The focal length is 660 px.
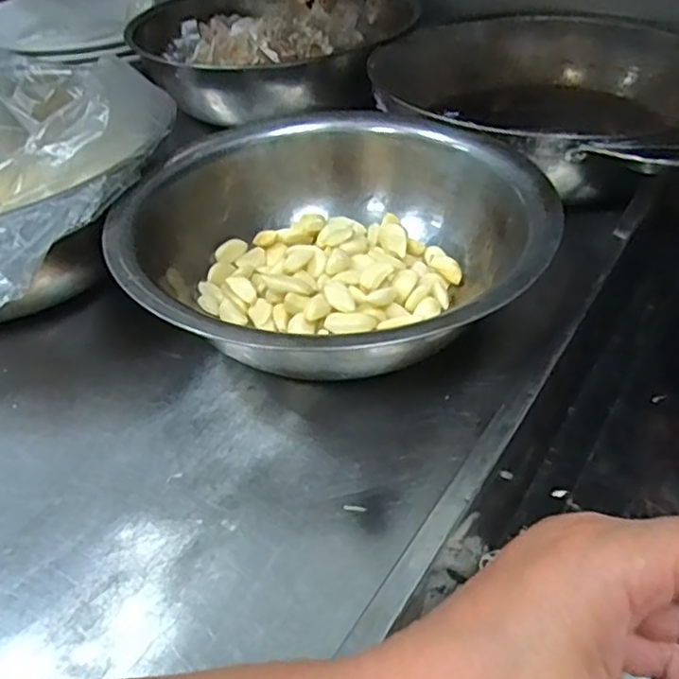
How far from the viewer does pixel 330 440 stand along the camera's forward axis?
15.15 inches

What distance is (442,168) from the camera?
484 mm

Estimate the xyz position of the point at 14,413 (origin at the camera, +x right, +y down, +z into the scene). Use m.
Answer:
(-0.205, 0.047, 0.415)

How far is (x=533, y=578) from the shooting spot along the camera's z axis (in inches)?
6.76

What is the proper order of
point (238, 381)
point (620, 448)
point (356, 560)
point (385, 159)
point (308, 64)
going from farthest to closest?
point (308, 64)
point (385, 159)
point (238, 381)
point (620, 448)
point (356, 560)

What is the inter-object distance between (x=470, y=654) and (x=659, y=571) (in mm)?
54

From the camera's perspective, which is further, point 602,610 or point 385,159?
point 385,159

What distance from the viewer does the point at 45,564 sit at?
0.332 meters

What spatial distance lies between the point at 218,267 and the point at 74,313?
0.122 metres

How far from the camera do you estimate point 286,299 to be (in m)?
0.443

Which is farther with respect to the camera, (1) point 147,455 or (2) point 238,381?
(2) point 238,381

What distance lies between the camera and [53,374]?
445mm

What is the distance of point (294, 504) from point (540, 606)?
0.199 meters

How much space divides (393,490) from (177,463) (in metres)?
0.124

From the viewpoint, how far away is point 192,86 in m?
0.692

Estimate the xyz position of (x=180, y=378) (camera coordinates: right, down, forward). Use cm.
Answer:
(-10.4, 2.6, 43.1)

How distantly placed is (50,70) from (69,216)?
10.04 inches

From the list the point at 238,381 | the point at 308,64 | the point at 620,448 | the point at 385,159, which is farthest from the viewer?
the point at 308,64

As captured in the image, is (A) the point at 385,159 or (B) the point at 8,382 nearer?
(B) the point at 8,382

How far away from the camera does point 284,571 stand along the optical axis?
322mm

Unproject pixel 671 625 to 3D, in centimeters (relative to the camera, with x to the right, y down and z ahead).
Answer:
(10.1, 8.7, 19.9)

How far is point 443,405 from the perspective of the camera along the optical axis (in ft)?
1.302

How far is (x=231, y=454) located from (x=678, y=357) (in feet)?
0.930
